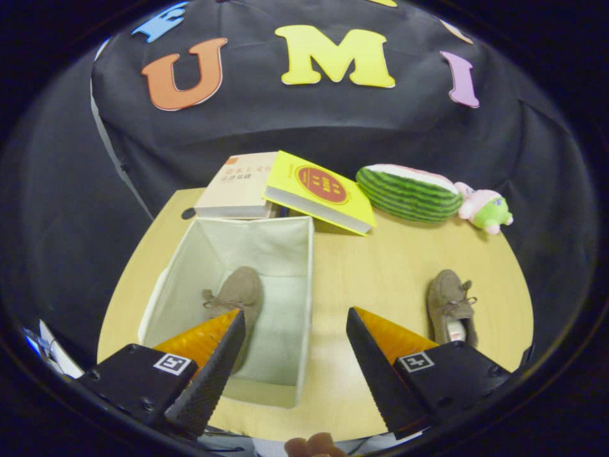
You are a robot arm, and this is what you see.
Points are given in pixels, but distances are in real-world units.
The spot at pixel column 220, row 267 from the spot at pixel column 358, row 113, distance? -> 62.3 cm
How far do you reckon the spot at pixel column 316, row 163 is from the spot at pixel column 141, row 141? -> 72.6 cm
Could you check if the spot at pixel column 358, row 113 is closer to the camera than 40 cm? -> no
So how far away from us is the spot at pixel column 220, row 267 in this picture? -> 35.5 cm
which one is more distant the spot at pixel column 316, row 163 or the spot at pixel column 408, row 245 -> the spot at pixel column 316, row 163
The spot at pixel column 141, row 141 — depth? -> 54.9 cm
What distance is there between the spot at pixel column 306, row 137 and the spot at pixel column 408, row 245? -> 47.5 cm
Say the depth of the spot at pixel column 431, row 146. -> 58.0 cm
